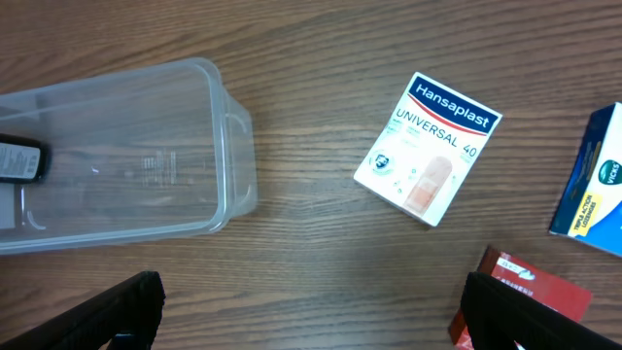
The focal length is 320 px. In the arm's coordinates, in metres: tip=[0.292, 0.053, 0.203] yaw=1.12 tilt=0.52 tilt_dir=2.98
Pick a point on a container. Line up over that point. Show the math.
Container: pixel (143, 130)
Spot straight below the gripper: (345, 225)
Gap right in the picture: about -0.227 m
Gap up in the picture: about 0.100 m
Picture right, in the arm's axes = (cos(yaw), sin(yaw)) = (cos(1.12), sin(1.12)) = (0.436, 0.900)
Picture up, in the arm's axes = (-sin(yaw), cos(yaw)) = (-0.900, 0.436)
Move = gap right * picture right + gap up * picture up = -0.227 * (0.436, 0.900) + 0.100 * (-0.900, 0.436) = (-0.189, -0.161) m
Goal = tip + move = (0.292, 0.053) + (-0.189, -0.161) = (0.103, -0.108) m
Length of the move = sqrt((-0.189)^2 + (-0.161)^2) = 0.248 m
Already lined up (within 0.02 m)? 0.248 >= 0.02, so no
